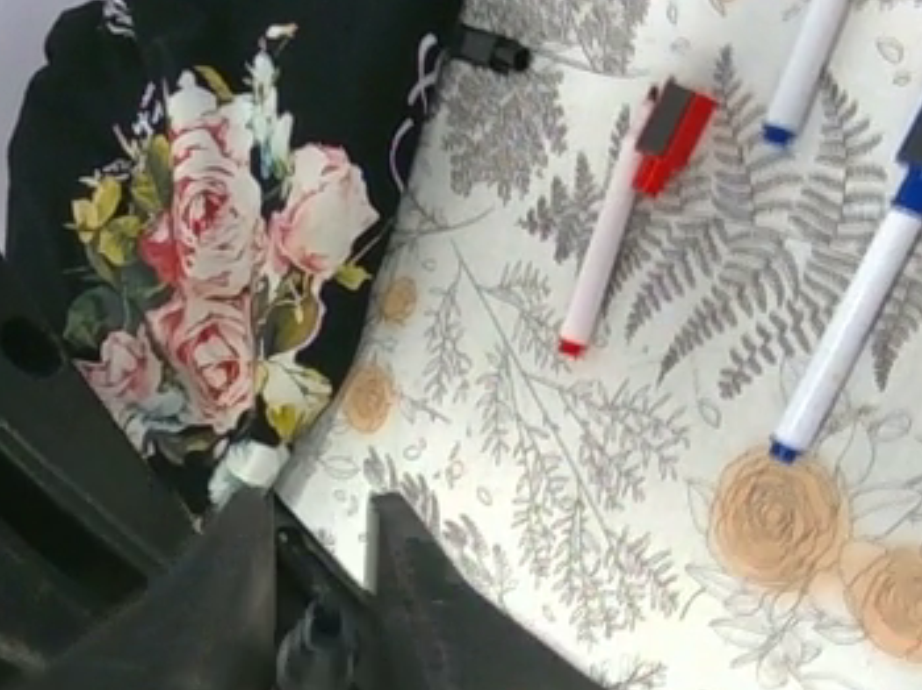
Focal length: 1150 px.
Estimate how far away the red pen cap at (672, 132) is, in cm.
33.5
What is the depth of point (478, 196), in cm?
41.5
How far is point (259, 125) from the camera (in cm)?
47.6
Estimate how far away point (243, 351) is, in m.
0.465
